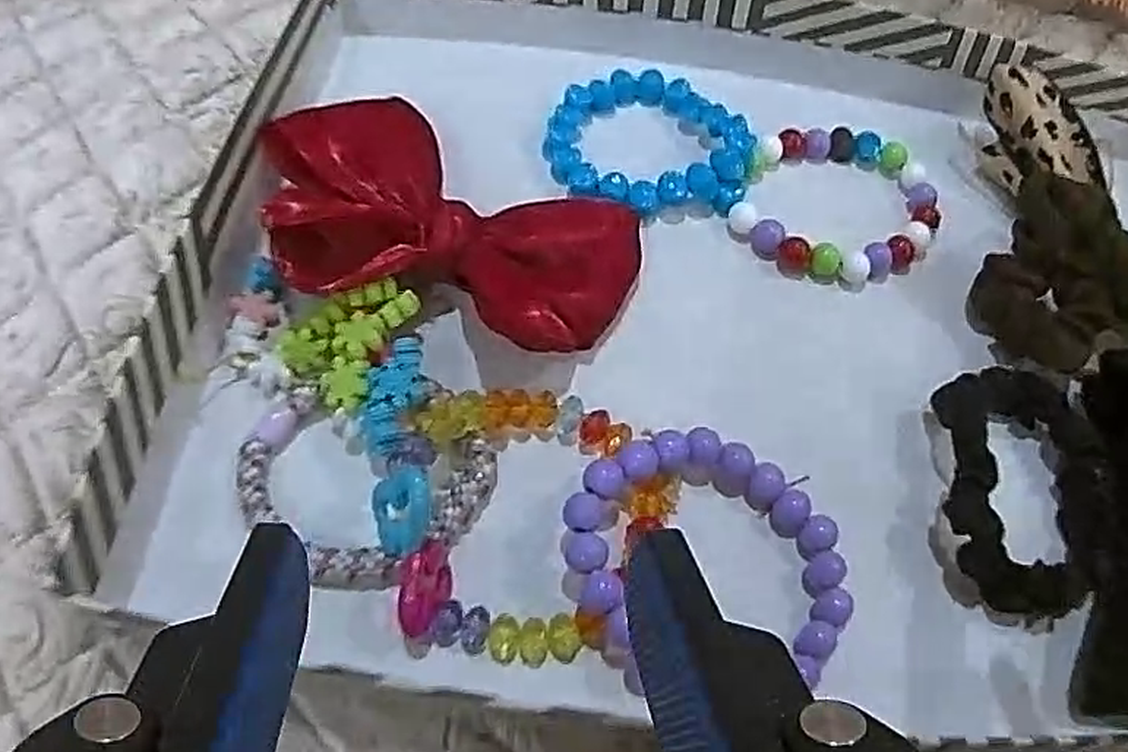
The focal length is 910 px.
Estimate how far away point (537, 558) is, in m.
0.20
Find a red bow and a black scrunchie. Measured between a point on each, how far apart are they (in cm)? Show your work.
Red bow: at (365, 211), depth ≈ 22.0 cm
Black scrunchie: at (989, 395), depth ≈ 21.1 cm
Gap in the image plane ≈ 17.0 cm
Depth gap = 22.0 − 21.1 = 0.9 cm
Distance = √(gap in the image plane² + depth gap²) = √(17.0² + 0.9²) = 17.0 cm
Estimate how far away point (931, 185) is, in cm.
25.2
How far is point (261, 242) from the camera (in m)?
0.25
